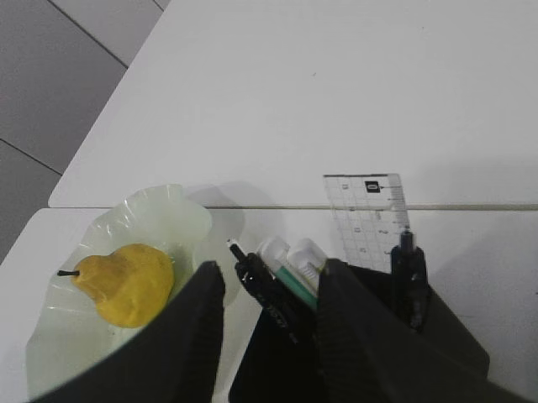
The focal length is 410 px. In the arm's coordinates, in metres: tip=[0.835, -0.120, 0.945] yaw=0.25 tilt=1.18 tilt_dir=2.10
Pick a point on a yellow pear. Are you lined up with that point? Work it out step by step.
Yellow pear: pixel (129, 281)
Going straight down, the gripper lands at: (428, 381)
Offset right in the picture ≈ -0.217 m
Offset up in the picture ≈ 0.103 m
Picture right, in the arm's axes = (cos(yaw), sin(yaw)) = (cos(0.25), sin(0.25)) = (0.969, 0.247)
Picture up, in the arm's axes = (-sin(yaw), cos(yaw)) = (-0.247, 0.969)
Move = offset right · picture right + offset up · picture up = -0.217 · (0.969, 0.247) + 0.103 · (-0.247, 0.969) = (-0.236, 0.046) m
New position = tip + move = (0.835, -0.120) + (-0.236, 0.046) = (0.599, -0.074) m
Distance to move = √((-0.236)² + 0.046²) = 0.240 m
Lined up (within 0.02 m)? 0.240 ≥ 0.02, so no
